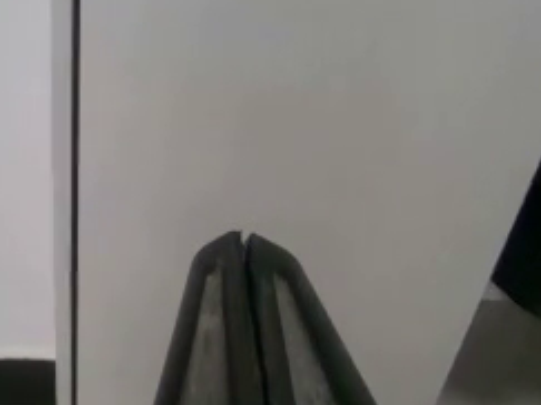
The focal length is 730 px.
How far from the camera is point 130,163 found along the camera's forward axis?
1.097 feet

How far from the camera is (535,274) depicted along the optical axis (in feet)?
1.698

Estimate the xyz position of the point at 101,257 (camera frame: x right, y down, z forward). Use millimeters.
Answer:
(-85, 27, 358)

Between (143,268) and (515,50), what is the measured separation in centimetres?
20.0

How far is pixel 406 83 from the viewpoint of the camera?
1.133 ft

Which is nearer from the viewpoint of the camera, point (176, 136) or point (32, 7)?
point (176, 136)

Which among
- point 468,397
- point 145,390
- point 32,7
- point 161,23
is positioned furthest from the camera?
point 468,397

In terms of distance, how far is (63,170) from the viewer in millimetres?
326

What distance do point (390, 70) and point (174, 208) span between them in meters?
0.116

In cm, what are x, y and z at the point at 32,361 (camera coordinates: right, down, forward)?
(-24.5, 16.2, 71.4)

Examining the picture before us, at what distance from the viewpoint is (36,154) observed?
609mm

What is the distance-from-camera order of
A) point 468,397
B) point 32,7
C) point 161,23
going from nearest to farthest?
point 161,23
point 32,7
point 468,397

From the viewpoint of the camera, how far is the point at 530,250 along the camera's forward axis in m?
0.541

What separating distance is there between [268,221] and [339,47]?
0.090 metres

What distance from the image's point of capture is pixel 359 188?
1.216 feet

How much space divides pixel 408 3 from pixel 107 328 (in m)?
0.216

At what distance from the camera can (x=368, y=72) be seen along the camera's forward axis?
33.8 centimetres

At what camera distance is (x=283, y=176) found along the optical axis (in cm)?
35.7

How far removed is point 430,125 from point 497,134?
3.5cm

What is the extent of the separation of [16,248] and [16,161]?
0.089 m

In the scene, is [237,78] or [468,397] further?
[468,397]

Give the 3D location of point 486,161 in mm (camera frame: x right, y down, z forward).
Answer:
(105, -19, 379)
